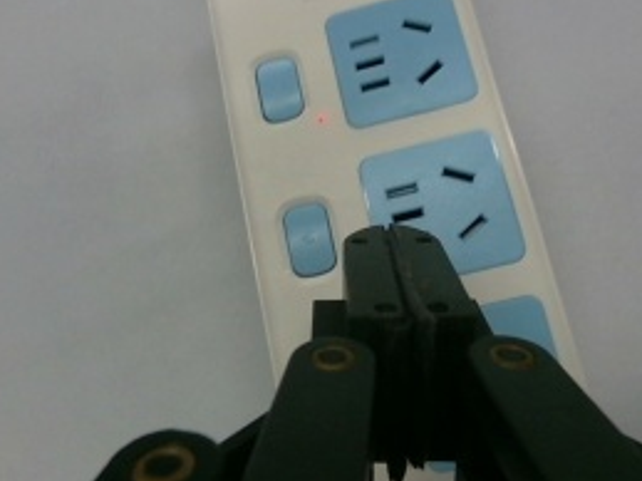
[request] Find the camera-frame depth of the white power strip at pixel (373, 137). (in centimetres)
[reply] Around 13.7 centimetres
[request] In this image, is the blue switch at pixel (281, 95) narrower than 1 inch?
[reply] Yes
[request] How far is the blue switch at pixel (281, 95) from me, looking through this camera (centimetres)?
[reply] Around 14.3 centimetres
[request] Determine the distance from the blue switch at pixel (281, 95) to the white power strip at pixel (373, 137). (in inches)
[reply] Around 1.1 inches
